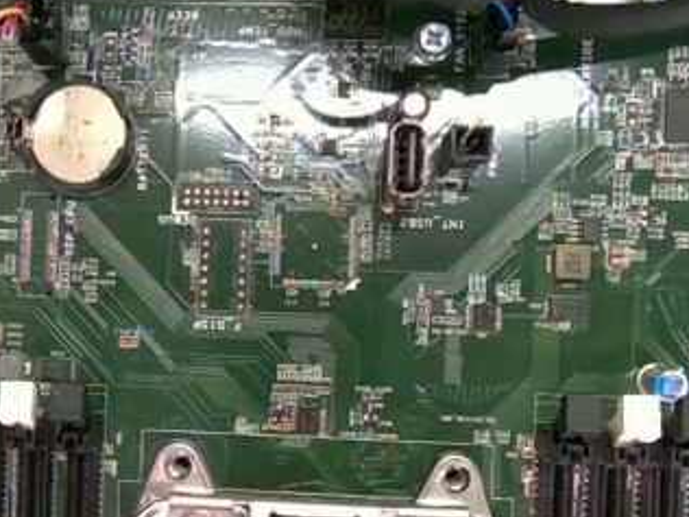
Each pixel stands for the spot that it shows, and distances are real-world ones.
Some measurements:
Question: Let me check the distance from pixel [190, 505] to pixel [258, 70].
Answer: approx 8.9 centimetres

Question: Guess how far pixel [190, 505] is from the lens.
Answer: Its depth is about 16.5 centimetres.

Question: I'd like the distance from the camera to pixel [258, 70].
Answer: Roughly 18.2 centimetres from the viewpoint.

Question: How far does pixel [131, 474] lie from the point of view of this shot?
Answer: About 16.9 centimetres.

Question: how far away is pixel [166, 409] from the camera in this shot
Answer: 17.2 centimetres from the camera.

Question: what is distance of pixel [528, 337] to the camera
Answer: Approximately 17.9 centimetres.

